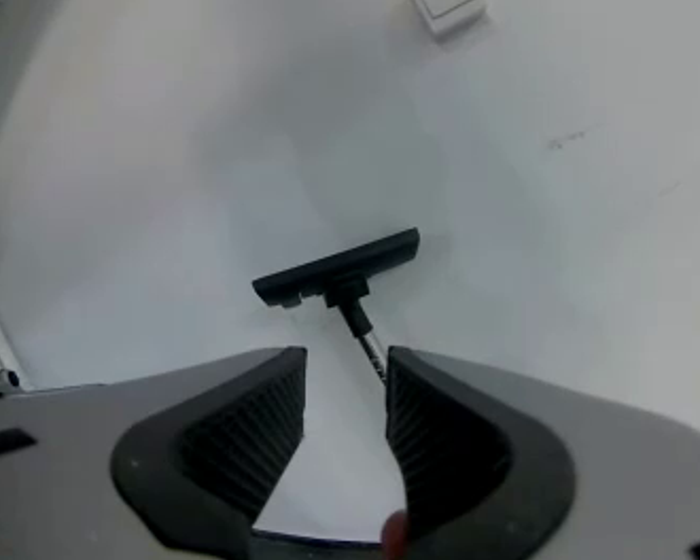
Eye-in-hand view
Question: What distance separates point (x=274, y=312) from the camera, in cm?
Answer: 68.8 centimeters

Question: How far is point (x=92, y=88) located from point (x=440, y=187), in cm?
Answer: 90.1 centimeters

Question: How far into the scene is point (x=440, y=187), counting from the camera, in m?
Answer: 0.481 meters

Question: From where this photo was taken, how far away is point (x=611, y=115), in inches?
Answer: 14.0 inches

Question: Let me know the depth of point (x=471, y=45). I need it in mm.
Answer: 371 millimeters

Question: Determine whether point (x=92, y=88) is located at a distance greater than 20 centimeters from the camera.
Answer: yes

